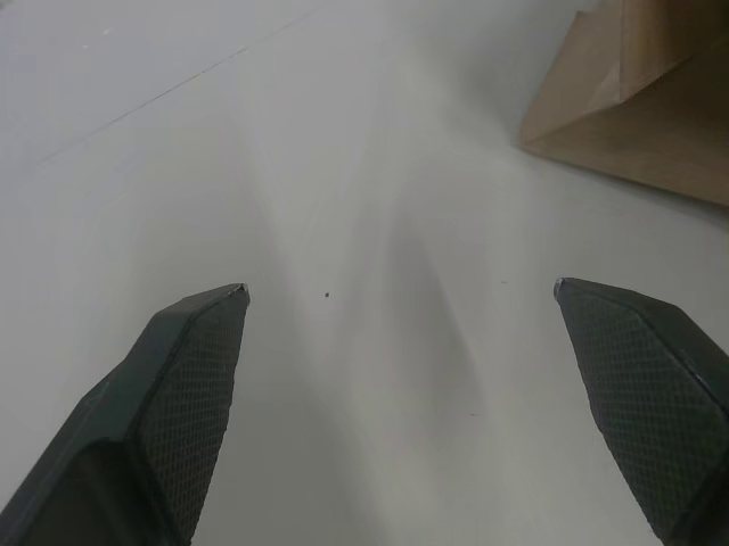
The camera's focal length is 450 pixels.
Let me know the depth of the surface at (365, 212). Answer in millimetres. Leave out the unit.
174
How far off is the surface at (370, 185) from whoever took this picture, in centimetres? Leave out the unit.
17.8
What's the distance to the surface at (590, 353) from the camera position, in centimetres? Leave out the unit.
8.6
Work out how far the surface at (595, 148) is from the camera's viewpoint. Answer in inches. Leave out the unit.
5.9
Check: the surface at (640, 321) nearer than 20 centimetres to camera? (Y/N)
Y
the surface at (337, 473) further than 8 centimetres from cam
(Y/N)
Y
